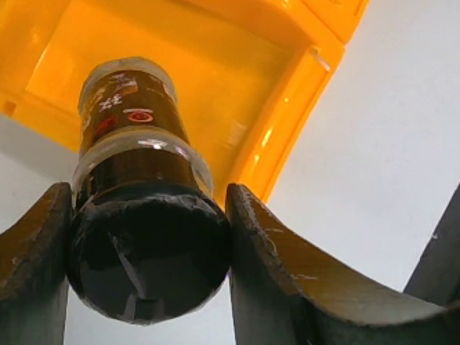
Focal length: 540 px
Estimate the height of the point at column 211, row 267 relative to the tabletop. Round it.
about 9 inches

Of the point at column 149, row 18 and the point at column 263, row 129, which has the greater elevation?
the point at column 263, row 129

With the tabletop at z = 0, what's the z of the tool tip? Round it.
about 8 inches

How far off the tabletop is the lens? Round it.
about 14 inches

